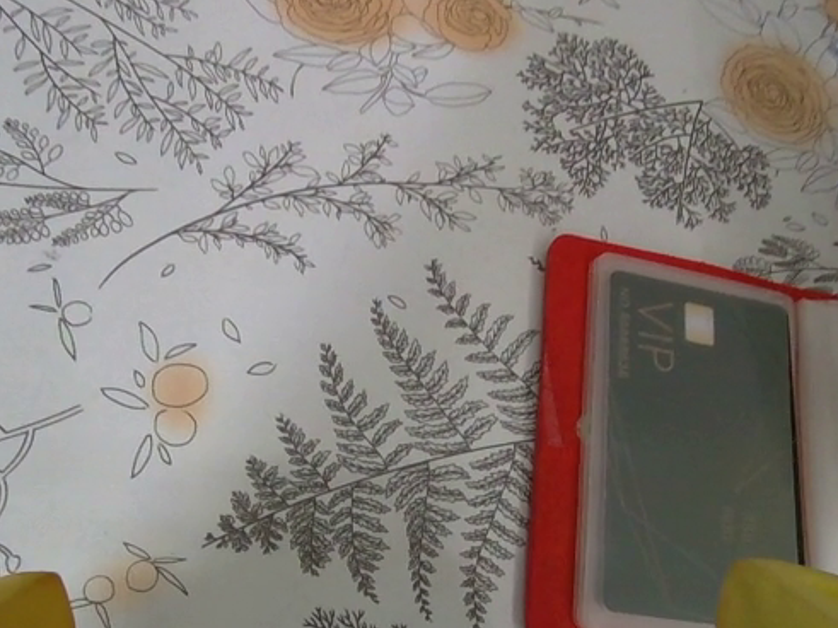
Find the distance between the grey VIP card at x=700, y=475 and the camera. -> approximately 16.4cm
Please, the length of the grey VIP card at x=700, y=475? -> approximately 8.5cm
